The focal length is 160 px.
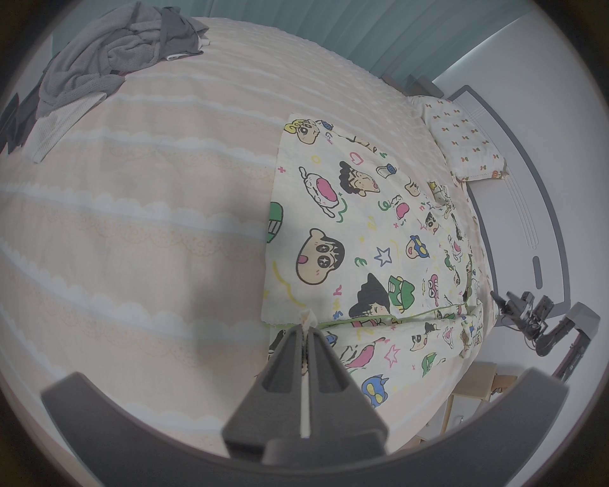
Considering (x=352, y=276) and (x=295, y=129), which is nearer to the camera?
(x=352, y=276)

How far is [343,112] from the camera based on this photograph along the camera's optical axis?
25.8 centimetres

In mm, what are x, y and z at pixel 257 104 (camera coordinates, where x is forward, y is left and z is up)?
(174, 62, 185)

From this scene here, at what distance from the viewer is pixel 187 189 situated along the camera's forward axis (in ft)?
0.37

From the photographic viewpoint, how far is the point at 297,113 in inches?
7.89

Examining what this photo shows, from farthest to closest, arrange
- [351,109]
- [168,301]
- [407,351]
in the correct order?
[351,109] > [407,351] > [168,301]

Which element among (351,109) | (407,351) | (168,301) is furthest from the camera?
(351,109)

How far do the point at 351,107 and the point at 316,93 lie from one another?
87 mm

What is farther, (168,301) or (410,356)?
(410,356)

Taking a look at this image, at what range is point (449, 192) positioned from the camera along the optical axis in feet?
1.44

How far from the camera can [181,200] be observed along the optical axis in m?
0.11

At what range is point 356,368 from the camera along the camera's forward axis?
10.8 cm

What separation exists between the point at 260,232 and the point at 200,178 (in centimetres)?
7.1

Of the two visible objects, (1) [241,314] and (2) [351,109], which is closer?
(1) [241,314]

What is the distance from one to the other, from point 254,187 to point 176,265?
0.292 ft

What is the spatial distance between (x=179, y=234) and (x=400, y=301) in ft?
0.74

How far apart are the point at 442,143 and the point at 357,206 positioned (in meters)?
0.89

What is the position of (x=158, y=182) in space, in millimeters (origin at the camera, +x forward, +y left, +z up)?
(104, 121, 51)

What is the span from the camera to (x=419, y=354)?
14.3cm

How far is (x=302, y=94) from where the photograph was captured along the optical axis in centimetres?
22.6

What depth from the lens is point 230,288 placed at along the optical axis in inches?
4.31

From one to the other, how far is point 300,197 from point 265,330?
119 mm

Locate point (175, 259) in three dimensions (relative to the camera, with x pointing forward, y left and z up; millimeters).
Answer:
(98, 90, -11)
